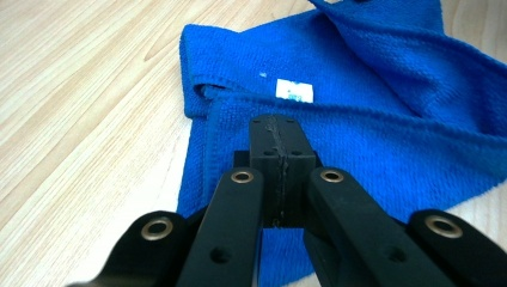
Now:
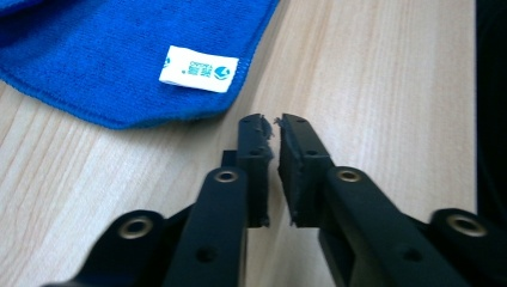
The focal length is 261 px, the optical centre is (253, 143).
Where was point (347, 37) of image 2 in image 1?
out of view
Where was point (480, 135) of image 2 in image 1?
out of view
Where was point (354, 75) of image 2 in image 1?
out of view
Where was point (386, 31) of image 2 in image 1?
out of view
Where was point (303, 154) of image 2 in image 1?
on the gripper
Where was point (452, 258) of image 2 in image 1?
on the gripper
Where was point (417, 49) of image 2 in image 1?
out of view
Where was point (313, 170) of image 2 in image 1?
on the gripper
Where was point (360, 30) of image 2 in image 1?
out of view
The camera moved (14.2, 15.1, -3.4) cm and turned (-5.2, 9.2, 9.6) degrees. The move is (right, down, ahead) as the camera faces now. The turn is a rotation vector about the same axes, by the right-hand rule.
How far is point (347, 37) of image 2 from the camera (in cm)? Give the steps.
Match in image 1: out of view, so can't triangulate
Estimated depth ≈ 14.9 cm
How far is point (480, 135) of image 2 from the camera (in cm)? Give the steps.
Match in image 1: out of view, so can't triangulate
Estimated depth ≈ 13.0 cm
